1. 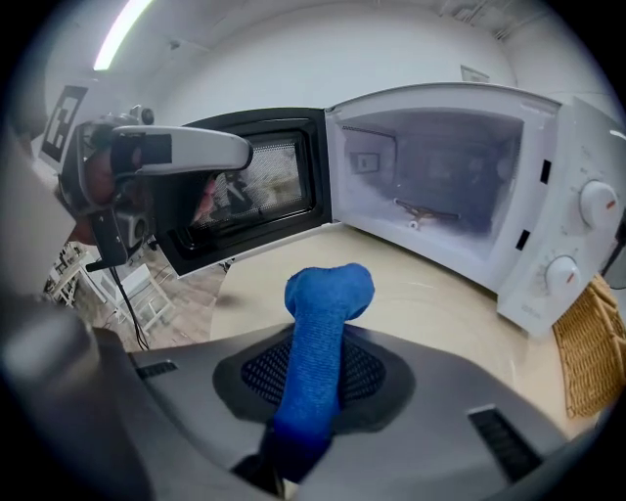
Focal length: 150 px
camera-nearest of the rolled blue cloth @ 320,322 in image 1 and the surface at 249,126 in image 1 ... the rolled blue cloth @ 320,322 in image 1
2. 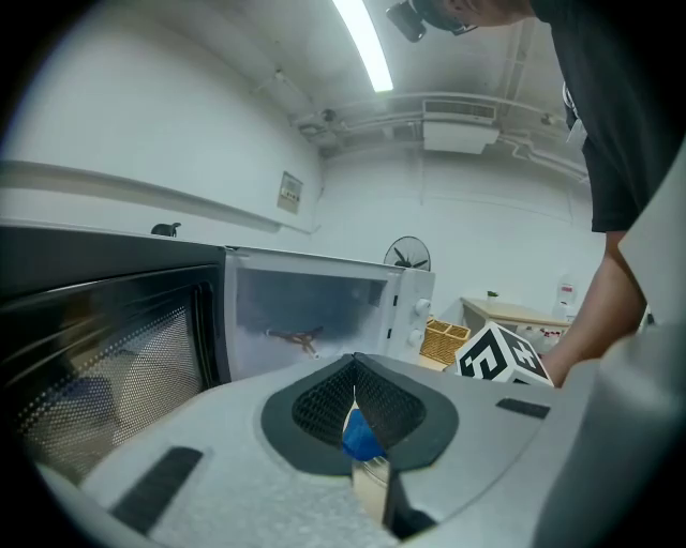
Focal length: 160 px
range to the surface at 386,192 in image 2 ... 92.5 in
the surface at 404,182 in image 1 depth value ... 15.6 in
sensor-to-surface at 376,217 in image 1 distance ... 11.0 in
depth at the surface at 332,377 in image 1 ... 2.8 in
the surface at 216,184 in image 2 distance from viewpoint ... 50.0 in
